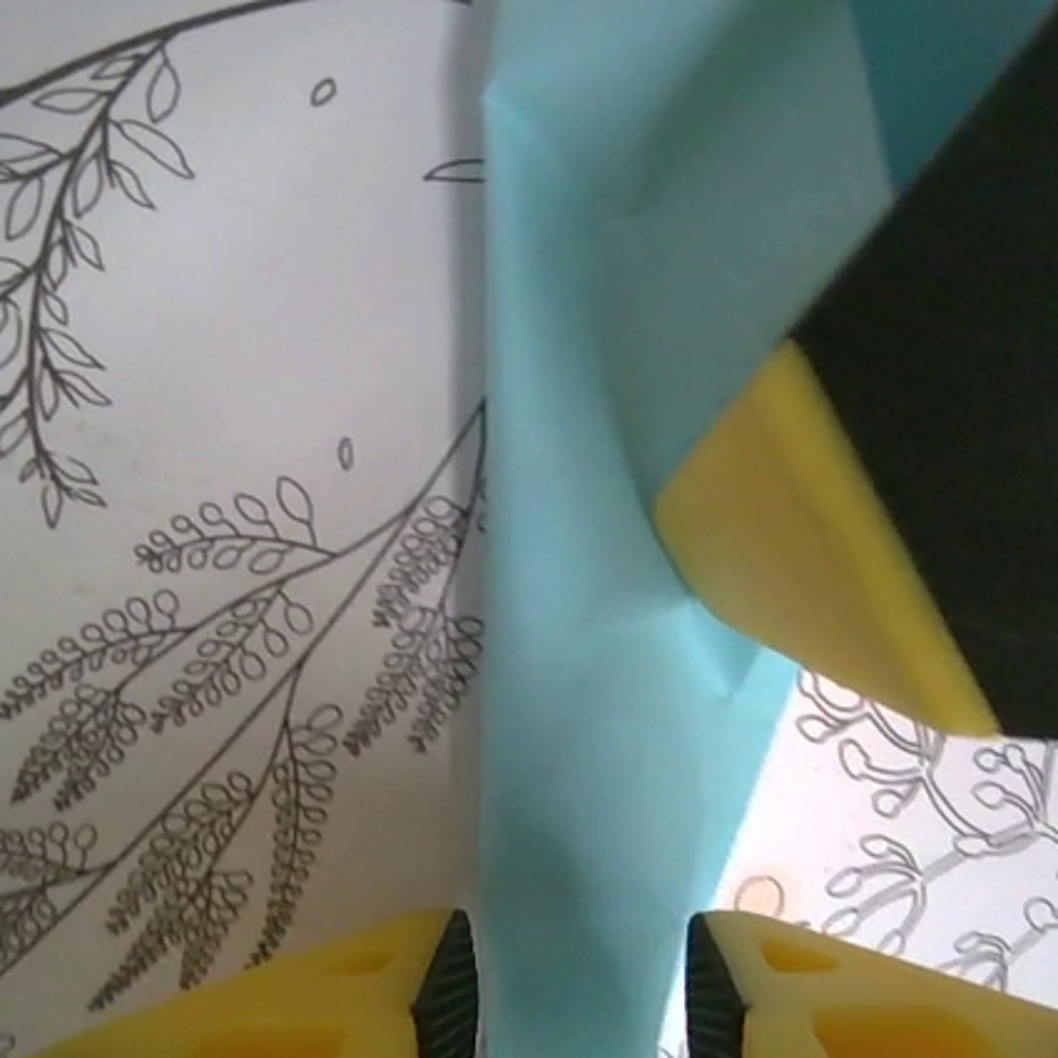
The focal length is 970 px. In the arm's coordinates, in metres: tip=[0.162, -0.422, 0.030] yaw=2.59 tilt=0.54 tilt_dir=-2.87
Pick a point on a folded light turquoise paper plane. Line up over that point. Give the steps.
Folded light turquoise paper plane: at (581, 621)
Going straight down, the gripper lands at: (533, 904)
Error right in the image ≈ 0.006 m
Error up in the image ≈ 0.031 m
Image right, in the arm's axes = (cos(yaw), sin(yaw)) = (cos(2.59), sin(2.59)) = (-0.852, 0.524)
Image up, in the arm's axes = (-sin(yaw), cos(yaw)) = (-0.524, -0.852)
Move = error right × image right + error up × image up = 0.006 × (-0.852, 0.524) + 0.031 × (-0.524, -0.852) = (-0.021, -0.023) m
Goal = tip + move = (0.162, -0.422) + (-0.021, -0.023) = (0.141, -0.445) m
Distance to move = √((-0.021)² + (-0.023)²) = 0.031 m
Lined up to begin with (within 0.02 m)? 0.031 ≥ 0.02, so no
